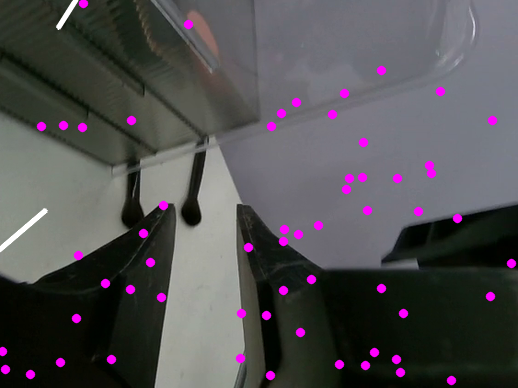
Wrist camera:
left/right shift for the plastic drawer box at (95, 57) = left 0.068 m
